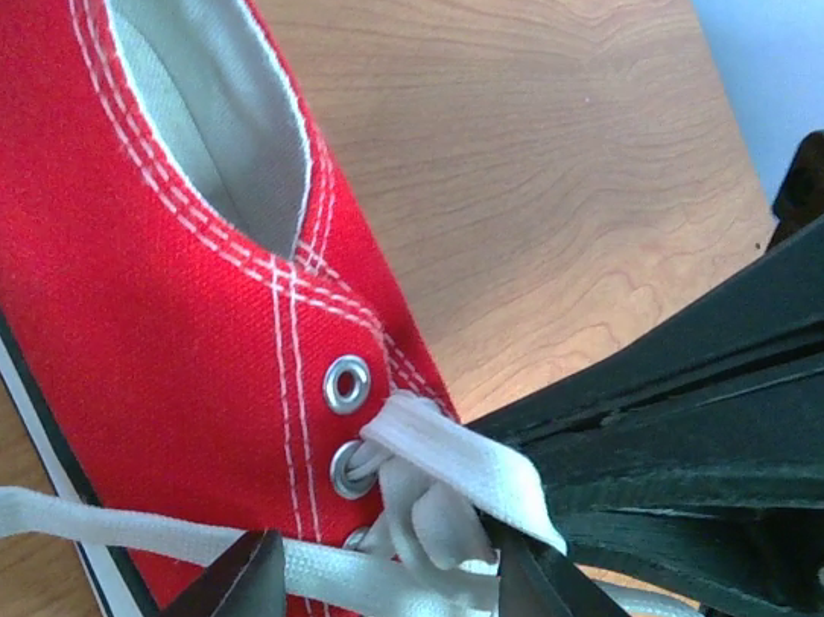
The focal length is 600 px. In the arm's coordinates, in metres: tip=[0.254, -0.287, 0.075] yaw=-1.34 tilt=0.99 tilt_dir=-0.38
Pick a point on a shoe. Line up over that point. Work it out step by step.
Shoe: at (133, 207)
Going straight down, the gripper lands at: (384, 568)
Error right in the image ≈ -0.046 m
Error up in the image ≈ 0.050 m
Image right, in the arm's axes = (cos(yaw), sin(yaw)) = (cos(-1.34), sin(-1.34)) = (0.229, -0.973)
Image up, in the arm's axes = (-sin(yaw), cos(yaw)) = (0.973, 0.229)
Move = error right × image right + error up × image up = -0.046 × (0.229, -0.973) + 0.050 × (0.973, 0.229) = (0.038, 0.056) m
Target = tip + move = (0.254, -0.287) + (0.038, 0.056) = (0.292, -0.231) m
Distance to move = √(0.038² + 0.056²) = 0.068 m
Already lined up (within 0.02 m)? 0.068 ≥ 0.02, so no
